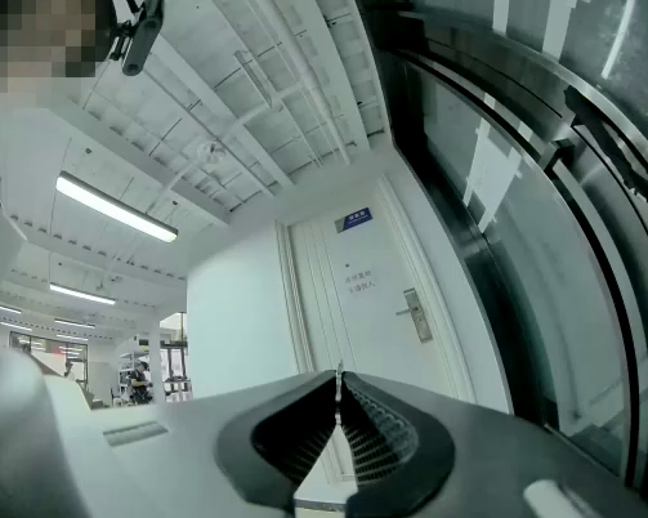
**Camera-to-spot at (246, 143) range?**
It's roughly 139 cm from the lens.

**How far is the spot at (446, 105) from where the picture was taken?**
Roughly 68 cm.

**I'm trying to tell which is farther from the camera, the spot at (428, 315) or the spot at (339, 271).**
The spot at (339, 271), I'd say.

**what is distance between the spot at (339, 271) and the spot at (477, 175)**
They're about 101 cm apart.

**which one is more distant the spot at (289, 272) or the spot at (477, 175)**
Farther: the spot at (289, 272)

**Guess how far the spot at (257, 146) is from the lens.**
143 cm from the camera.

